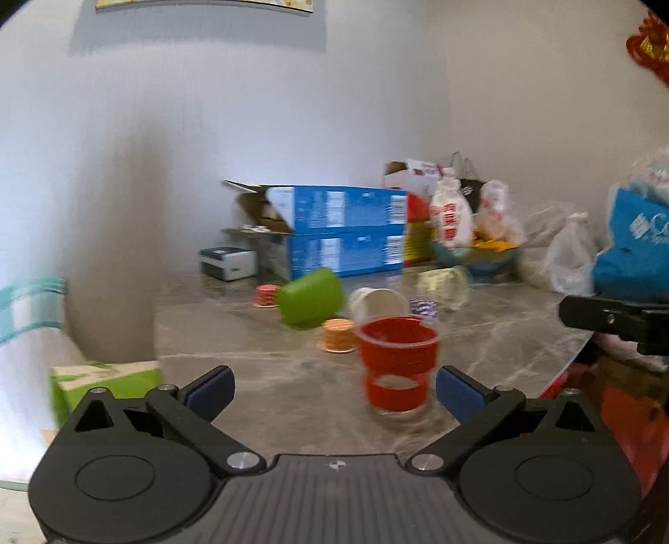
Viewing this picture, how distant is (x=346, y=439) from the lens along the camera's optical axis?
22.6 centimetres

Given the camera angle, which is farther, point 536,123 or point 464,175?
point 464,175

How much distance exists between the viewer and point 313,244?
2.111ft

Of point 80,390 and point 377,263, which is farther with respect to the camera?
point 377,263

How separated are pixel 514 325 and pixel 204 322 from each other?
47.9cm

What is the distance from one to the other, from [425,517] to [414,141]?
1206 millimetres

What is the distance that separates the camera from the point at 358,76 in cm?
84.9

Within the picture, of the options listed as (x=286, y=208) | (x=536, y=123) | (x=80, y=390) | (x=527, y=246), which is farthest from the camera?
(x=536, y=123)

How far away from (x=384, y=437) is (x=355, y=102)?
3.235ft

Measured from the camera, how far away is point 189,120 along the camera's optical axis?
64.5 cm

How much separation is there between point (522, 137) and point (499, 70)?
30.6 centimetres

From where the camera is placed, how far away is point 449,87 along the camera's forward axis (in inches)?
41.66

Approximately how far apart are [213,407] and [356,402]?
0.598 feet

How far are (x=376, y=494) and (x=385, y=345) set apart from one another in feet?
0.598

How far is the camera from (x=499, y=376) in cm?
29.7

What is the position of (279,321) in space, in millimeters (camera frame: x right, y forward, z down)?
(-82, 459, 37)

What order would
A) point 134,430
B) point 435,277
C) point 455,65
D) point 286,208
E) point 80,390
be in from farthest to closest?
point 455,65 > point 286,208 > point 435,277 > point 80,390 > point 134,430

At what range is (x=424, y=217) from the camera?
0.815 meters

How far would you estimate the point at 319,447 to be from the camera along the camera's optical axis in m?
0.217

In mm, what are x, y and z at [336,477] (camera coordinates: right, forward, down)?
(0, 55, 36)

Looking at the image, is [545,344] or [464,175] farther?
[464,175]

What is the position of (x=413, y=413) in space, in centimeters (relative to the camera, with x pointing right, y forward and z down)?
(6.8, 25.2, 10.2)

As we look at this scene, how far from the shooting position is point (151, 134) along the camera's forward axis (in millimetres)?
605
